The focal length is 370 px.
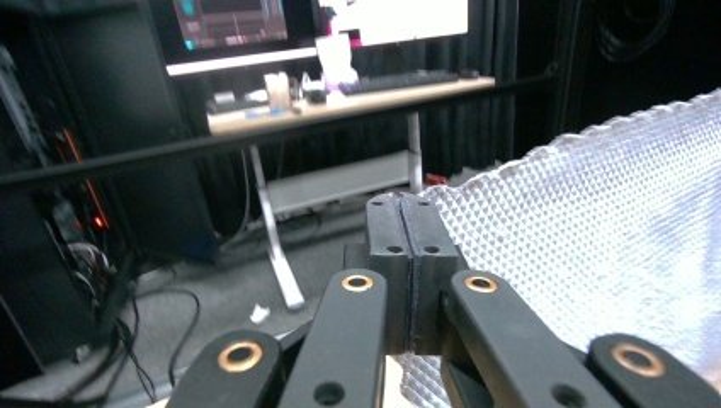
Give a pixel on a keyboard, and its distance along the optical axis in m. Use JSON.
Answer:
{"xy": [400, 82], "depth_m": 1.360}

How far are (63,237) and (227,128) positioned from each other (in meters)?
0.908

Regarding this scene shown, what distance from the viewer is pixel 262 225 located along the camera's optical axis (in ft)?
6.549

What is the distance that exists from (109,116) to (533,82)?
1592mm

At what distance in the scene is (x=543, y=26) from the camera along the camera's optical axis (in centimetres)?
122.2

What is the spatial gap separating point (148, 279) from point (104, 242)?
0.813ft

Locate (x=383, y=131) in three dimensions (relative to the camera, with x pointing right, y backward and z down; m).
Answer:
(0.129, -2.114, -0.416)

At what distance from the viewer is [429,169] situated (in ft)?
7.703

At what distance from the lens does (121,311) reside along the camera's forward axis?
58.98 inches

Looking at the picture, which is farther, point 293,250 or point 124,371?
point 293,250

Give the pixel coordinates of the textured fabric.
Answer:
(594,247)

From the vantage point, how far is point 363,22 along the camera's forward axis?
1.391m

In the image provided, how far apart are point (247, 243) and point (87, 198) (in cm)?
71.3

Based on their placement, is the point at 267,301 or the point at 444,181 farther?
the point at 444,181

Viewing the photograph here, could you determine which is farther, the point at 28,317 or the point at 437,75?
the point at 437,75

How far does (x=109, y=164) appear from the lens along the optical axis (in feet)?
2.699

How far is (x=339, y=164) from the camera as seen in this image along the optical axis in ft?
6.805

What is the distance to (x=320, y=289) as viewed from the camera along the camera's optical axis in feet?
4.985

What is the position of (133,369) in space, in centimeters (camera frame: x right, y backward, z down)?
(-76.2, -122.7, 55.4)
